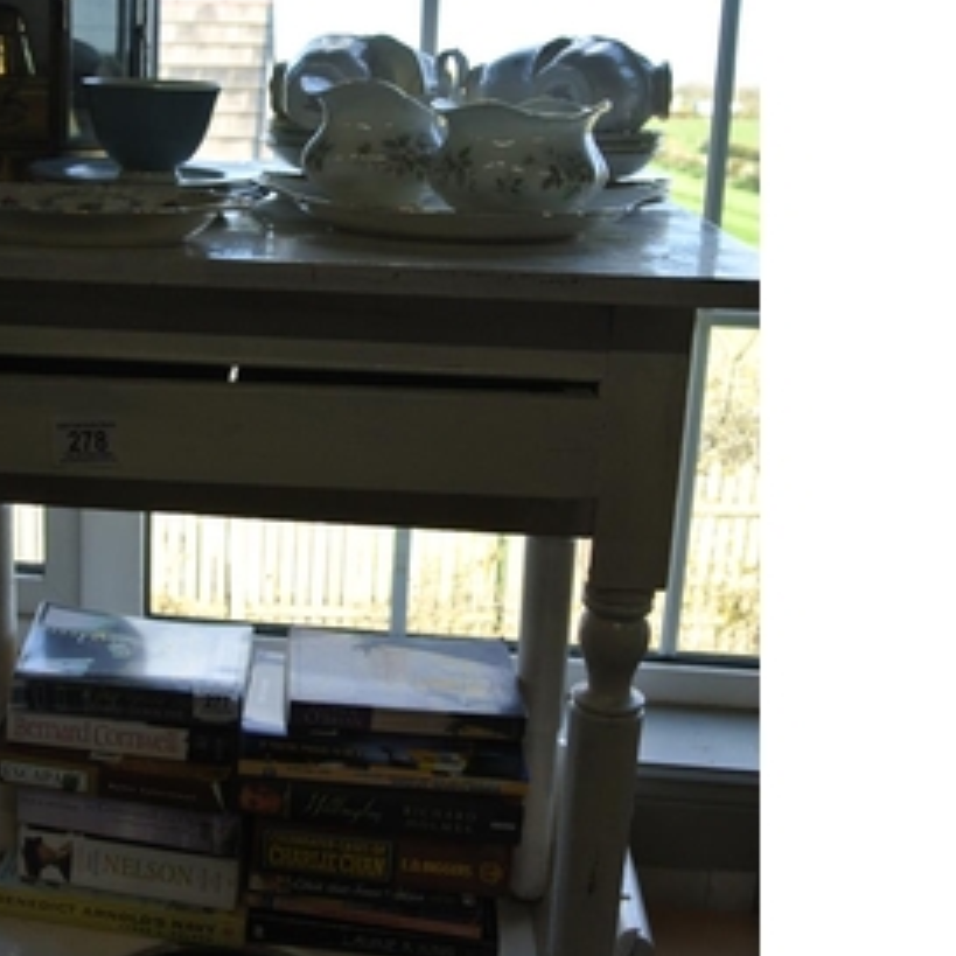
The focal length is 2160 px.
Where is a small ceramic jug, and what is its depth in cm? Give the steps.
Pixel: (520, 155)
Endpoints: (432, 159), (600, 155)
Span in pixels = √((600 − 432)² + (159 − 155)²) = 168 px
Physical span ≈ 11.1 cm
Distance = focal length × physical span / span in pixels = 2160 × 11.1 / 168 = 142.7 cm
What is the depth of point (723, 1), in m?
2.036
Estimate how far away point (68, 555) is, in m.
2.250
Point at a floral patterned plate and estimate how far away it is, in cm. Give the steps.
Pixel: (463, 225)
Endpoints: (264, 180), (660, 197)
Span in pixels = √((660 − 264)² + (197 − 180)²) = 396 px
Physical span ≈ 26.1 cm
Distance = focal length × physical span / span in pixels = 2160 × 26.1 / 396 = 142.4 cm
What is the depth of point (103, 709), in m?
1.878
